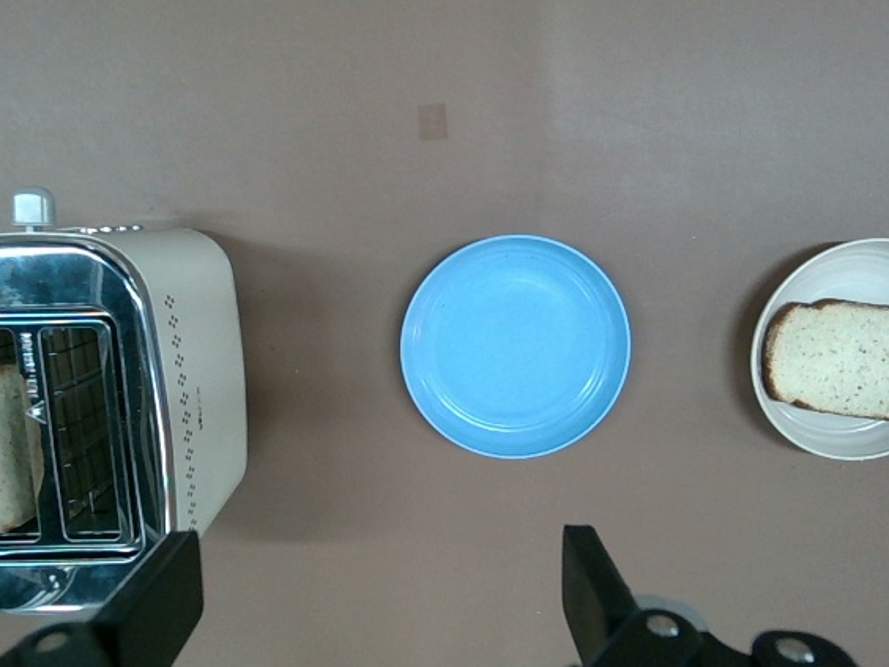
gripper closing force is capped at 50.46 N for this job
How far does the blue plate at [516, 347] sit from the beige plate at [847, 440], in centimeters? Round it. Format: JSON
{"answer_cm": 31}

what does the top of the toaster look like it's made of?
it looks like shiny, chrome-like metal.

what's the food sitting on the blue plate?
nothing, the blue plate is empty

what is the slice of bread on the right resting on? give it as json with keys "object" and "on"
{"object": "slice of bread", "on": "white plate"}

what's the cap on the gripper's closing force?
50.46 N

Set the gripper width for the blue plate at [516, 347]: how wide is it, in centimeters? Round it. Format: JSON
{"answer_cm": 20}

